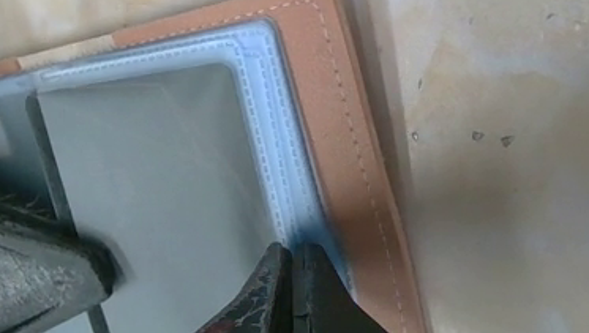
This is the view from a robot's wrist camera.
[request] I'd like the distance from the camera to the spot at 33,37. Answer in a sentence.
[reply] The spot at 33,37 is at a depth of 7.6 inches.
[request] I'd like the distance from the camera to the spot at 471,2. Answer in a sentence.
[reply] The spot at 471,2 is at a depth of 4.7 inches.
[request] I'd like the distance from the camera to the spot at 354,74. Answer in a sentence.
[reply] The spot at 354,74 is at a depth of 5.2 inches.
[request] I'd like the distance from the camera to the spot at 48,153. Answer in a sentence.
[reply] The spot at 48,153 is at a depth of 7.2 inches.
